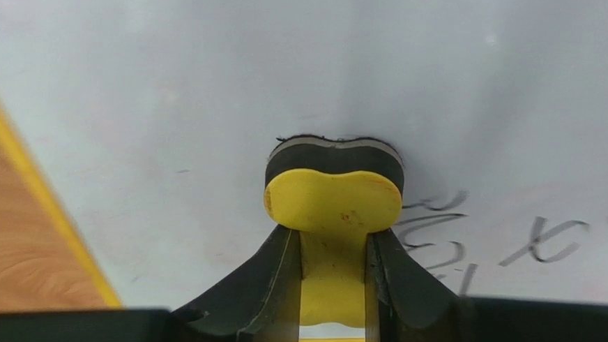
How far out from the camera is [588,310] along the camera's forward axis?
0.108ft

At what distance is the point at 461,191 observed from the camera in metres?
0.157

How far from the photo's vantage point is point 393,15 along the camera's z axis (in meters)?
0.121

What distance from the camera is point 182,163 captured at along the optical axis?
159mm

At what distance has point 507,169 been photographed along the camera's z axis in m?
0.150

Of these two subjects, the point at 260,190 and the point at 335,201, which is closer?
the point at 335,201

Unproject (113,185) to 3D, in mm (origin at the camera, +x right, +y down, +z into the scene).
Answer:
(-71, 5, 172)

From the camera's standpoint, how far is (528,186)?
0.505 feet

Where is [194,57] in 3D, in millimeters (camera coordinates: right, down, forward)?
(-32, -33, 133)

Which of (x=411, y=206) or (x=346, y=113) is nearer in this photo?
(x=346, y=113)

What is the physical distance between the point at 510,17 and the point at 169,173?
12.0 cm

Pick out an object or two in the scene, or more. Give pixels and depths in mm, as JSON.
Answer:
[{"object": "whiteboard", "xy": [205, 56], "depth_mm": 133}, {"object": "yellow eraser", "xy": [333, 192], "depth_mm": 119}]

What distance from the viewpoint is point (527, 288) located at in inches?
7.29

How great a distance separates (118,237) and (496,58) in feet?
0.513

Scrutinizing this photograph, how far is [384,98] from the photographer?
0.446 ft

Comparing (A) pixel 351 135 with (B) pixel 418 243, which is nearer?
(A) pixel 351 135

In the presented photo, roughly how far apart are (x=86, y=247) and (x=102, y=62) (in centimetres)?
9.6

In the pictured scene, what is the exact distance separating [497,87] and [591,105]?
34mm
